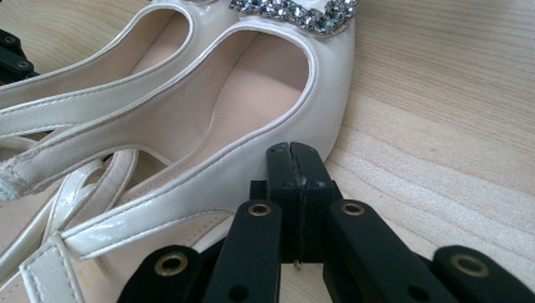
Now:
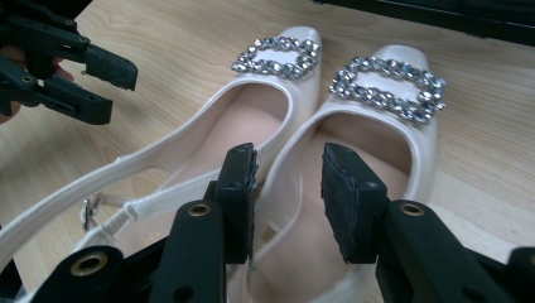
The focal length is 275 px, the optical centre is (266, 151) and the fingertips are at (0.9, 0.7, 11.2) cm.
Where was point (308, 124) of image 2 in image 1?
[211, 47]
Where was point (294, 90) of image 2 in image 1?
[197, 11]
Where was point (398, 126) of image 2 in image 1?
[296, 38]
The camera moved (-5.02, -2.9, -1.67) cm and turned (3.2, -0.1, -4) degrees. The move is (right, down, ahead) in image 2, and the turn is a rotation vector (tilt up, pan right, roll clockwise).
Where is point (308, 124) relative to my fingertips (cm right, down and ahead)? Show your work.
Same point in image 1: (211, 47)
Lens distortion: small
With the camera's turn undone = (211, 47) rotated by (-3.2, 0.1, 4) degrees = (219, 61)
Disparity in x = 219 - 308 = -89 px
Pixels from centre = 219 - 266 = -47 px
Depth = (focal length · move right - pixels from centre · move ahead) / disparity = (275 · (-5.02) - (-47) · (-1.67)) / (-89) = (-1380.5 - 78.49) / (-89) = -1458.99 / (-89) = 16.4 cm
Right of the camera = (x - centre x) · depth / focal length = (308 - 266) · 16.4 / 275 = 2.5 cm
Down from the camera = (y - centre y) · depth / focal length = (124 - 151) · 16.4 / 275 = -1.6 cm
From the fingertips = (right, down, depth) - fingertips = (2.5, -1.6, 16.4) - (0.9, 0.7, 11.2) = (1.6, -2.3, 5.2) cm
Is that point where the fingertips would close? no
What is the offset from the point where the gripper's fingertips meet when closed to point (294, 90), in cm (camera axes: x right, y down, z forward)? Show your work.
Same point in image 1: (197, 11)
Lens distortion: small
With the camera's turn undone = (197, 11) rotated by (-3.2, 0.1, 4) degrees = (208, 26)
Disparity in x = 208 - 294 = -86 px
Pixels from centre = 208 - 266 = -58 px
Depth = (focal length · move right - pixels from centre · move ahead) / disparity = (275 · (-5.02) - (-58) · (-1.67)) / (-86) = (-1380.5 - 96.86) / (-86) = -1477.36 / (-86) = 17.2 cm
Right of the camera = (x - centre x) · depth / focal length = (294 - 266) · 17.2 / 275 = 1.8 cm
Down from the camera = (y - centre y) · depth / focal length = (90 - 151) · 17.2 / 275 = -3.8 cm
From the fingertips = (right, down, depth) - fingertips = (1.8, -3.8, 17.2) - (0.9, 0.7, 11.2) = (0.9, -4.5, 6.0) cm
Is that point where the fingertips would close? no
